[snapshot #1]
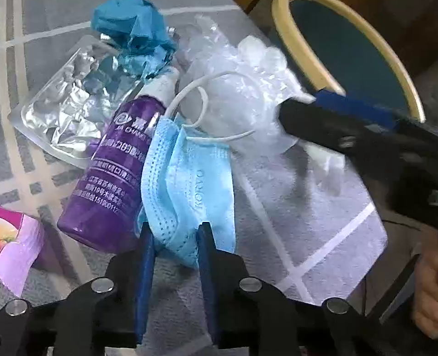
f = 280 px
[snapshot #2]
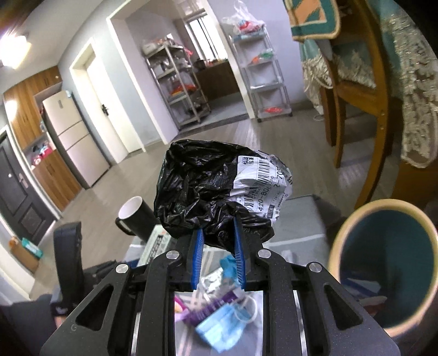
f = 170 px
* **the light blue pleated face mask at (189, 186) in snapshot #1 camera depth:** 14.3 centimeters
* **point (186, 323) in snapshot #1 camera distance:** 14.4 centimeters
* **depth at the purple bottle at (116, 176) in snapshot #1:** 12.8 centimeters
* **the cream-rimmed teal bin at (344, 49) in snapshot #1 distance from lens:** 39.7 centimeters
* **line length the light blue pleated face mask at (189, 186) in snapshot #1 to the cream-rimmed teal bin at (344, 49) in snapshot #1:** 40.0 centimeters
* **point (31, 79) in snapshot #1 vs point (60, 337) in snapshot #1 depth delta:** 10.2 centimeters
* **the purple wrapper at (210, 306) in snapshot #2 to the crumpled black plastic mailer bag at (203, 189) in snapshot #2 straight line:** 21.8 centimeters
